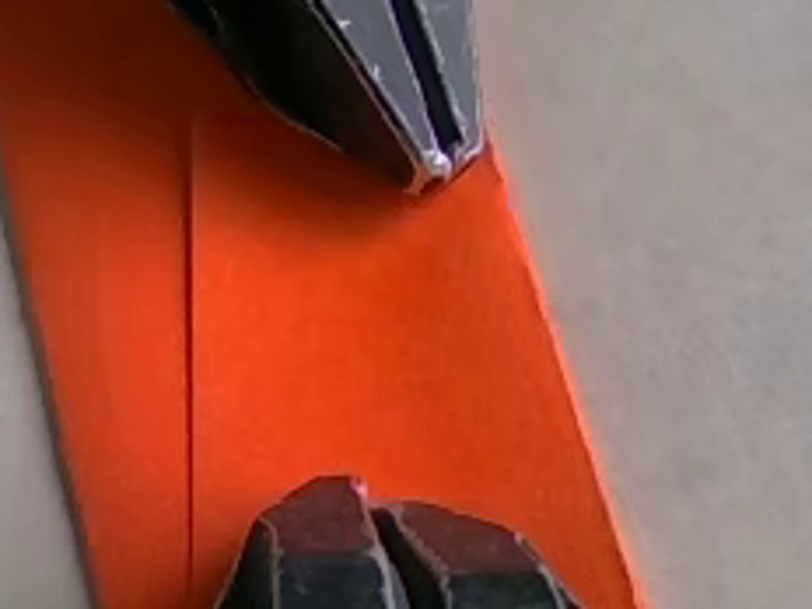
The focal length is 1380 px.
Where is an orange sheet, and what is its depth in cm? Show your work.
Location: (264, 323)
Edges: (33, 320), (510, 210)
Size in pixels = √((510 − 33)² + (320 − 210)²) = 490 px
Real size ≈ 4.4 cm
Depth = focal length × real size ÷ size in pixels = 1380 × 4.4 ÷ 490 = 12.4 cm
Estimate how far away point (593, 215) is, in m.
0.117
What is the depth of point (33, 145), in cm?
13.2
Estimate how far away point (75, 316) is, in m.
0.122
